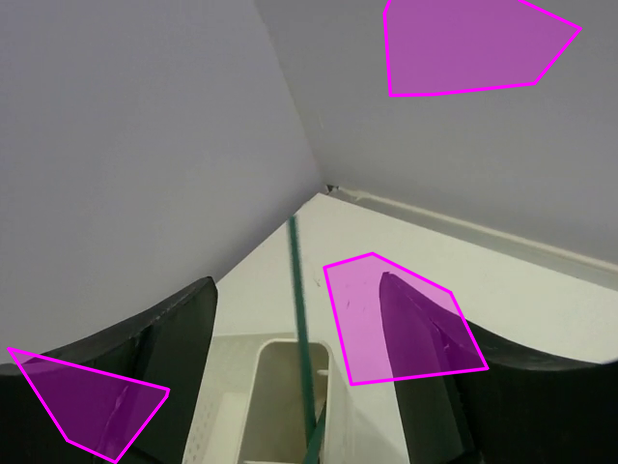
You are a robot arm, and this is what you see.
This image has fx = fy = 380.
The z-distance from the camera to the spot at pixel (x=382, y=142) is 18.2 inches.
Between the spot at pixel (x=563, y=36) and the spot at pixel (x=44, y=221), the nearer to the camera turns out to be the spot at pixel (x=563, y=36).
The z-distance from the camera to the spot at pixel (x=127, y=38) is 15.0 inches.
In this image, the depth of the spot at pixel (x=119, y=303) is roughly 18.2 inches.
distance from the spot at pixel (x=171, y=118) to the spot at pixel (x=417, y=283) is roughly 13.0 inches
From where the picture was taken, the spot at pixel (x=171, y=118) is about 17.1 inches away.
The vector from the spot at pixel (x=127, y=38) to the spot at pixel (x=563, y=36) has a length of 15.2 inches.
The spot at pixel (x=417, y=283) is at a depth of 15.6 inches.
